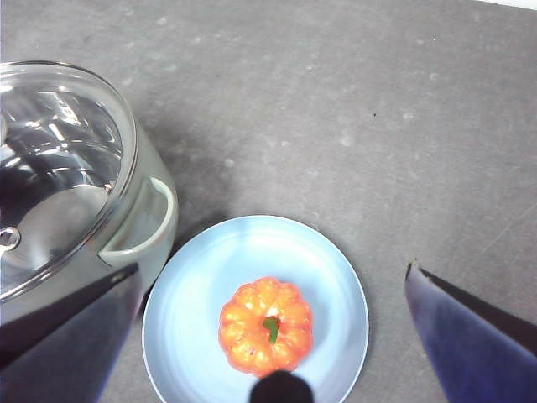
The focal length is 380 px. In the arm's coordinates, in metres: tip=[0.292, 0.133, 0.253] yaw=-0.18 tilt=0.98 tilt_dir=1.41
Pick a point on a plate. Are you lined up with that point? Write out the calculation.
Plate: at (210, 276)
Where the gripper would land if lowered vertically: (277, 386)
Error right in the picture ~ -0.069 m
Error up in the picture ~ 0.098 m
Picture right, in the arm's axes = (cos(yaw), sin(yaw)) = (cos(-0.18), sin(-0.18)) = (0.984, -0.179)
Picture up, in the arm's axes = (-sin(yaw), cos(yaw)) = (0.179, 0.984)
Move = error right * picture right + error up * picture up = -0.069 * (0.984, -0.179) + 0.098 * (0.179, 0.984) = (-0.050, 0.109) m
New position = tip + move = (0.292, 0.133) + (-0.050, 0.109) = (0.242, 0.242) m
Length of the move = sqrt((-0.050)**2 + 0.109**2) = 0.120 m
Lined up (within 0.02 m)? 0.120 >= 0.02, so no
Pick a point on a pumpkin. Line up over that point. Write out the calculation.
Pumpkin: at (264, 327)
Where the gripper would land if lowered vertically: (277, 386)
Error right in the picture ~ -0.010 m
Error up in the picture ~ 0.034 m
Picture right, in the arm's axes = (cos(yaw), sin(yaw)) = (cos(-0.18), sin(-0.18)) = (0.984, -0.179)
Picture up, in the arm's axes = (-sin(yaw), cos(yaw)) = (0.179, 0.984)
Move = error right * picture right + error up * picture up = -0.010 * (0.984, -0.179) + 0.034 * (0.179, 0.984) = (-0.004, 0.035) m
New position = tip + move = (0.292, 0.133) + (-0.004, 0.035) = (0.288, 0.168) m
Length of the move = sqrt((-0.004)**2 + 0.035**2) = 0.035 m
Lined up before the move (within 0.02 m)? 0.035 >= 0.02, so no
